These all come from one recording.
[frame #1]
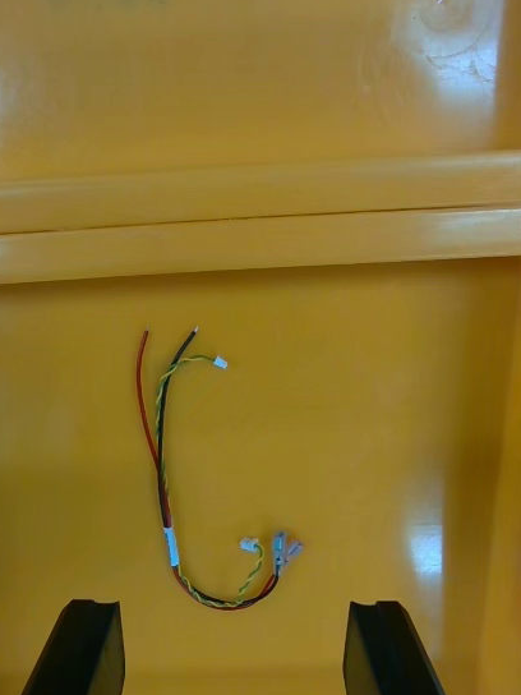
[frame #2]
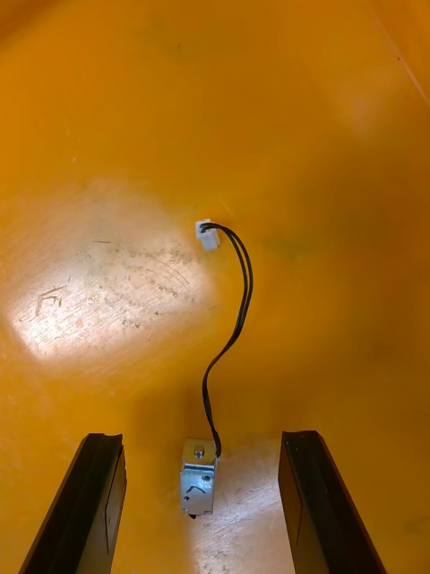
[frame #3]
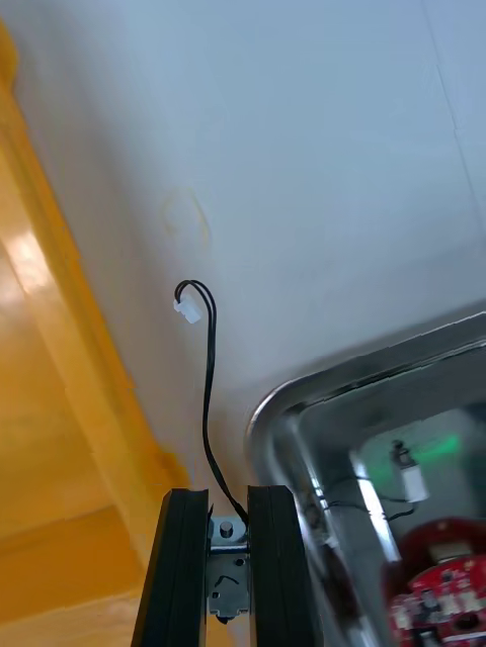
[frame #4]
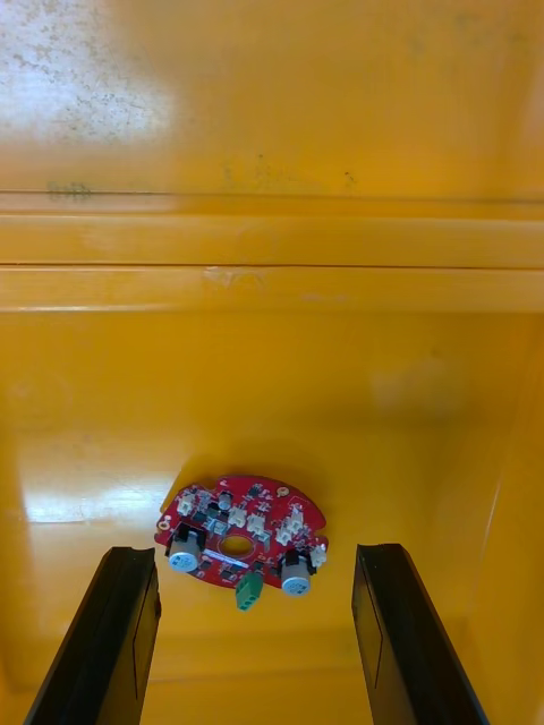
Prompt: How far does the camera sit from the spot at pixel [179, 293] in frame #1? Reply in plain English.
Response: Looking through the camera, the spot at pixel [179, 293] in frame #1 is about 8.8 inches away.

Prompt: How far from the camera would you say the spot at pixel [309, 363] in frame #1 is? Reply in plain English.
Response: The range from the camera to the spot at pixel [309, 363] in frame #1 is 9.2 inches.

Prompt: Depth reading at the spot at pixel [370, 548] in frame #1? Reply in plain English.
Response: The camera is separated from the spot at pixel [370, 548] in frame #1 by 10.3 inches.

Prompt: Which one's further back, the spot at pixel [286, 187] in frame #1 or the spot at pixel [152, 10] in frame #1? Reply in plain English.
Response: Comparing the spot at pixel [152, 10] in frame #1 and the spot at pixel [286, 187] in frame #1, the more distant object is the spot at pixel [152, 10] in frame #1.

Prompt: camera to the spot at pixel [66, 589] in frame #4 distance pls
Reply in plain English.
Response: The camera is separated from the spot at pixel [66, 589] in frame #4 by 10.4 inches.

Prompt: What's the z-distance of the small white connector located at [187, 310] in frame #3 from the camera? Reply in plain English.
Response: From where the picture was taken, the small white connector located at [187, 310] in frame #3 is about 8.6 inches away.

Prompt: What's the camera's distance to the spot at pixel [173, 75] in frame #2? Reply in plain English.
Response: The spot at pixel [173, 75] in frame #2 is at a depth of 4.1 inches.

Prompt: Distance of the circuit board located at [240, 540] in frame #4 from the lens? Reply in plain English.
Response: The depth of the circuit board located at [240, 540] in frame #4 is 9.8 inches.

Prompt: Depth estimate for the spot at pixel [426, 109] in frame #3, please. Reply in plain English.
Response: The camera sees the spot at pixel [426, 109] in frame #3 at a depth of 7.7 inches.

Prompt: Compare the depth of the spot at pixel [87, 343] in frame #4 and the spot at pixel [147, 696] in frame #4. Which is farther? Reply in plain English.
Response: Comparing the spot at pixel [87, 343] in frame #4 with the spot at pixel [147, 696] in frame #4, the object at greater depth is the spot at pixel [147, 696] in frame #4.

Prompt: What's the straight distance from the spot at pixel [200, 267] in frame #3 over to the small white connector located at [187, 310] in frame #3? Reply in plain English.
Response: Between the spot at pixel [200, 267] in frame #3 and the small white connector located at [187, 310] in frame #3, the distance is 1.0 inches.

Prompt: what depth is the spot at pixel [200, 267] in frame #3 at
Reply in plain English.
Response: Looking through the camera, the spot at pixel [200, 267] in frame #3 is about 8.4 inches away.

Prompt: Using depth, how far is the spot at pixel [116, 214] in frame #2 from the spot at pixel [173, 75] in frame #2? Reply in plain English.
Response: distance from the spot at pixel [116, 214] in frame #2 to the spot at pixel [173, 75] in frame #2 is roughly 1.8 inches

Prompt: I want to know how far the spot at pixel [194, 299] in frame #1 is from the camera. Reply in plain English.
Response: Seen from the camera, the spot at pixel [194, 299] in frame #1 lies at a depth of 8.8 inches.

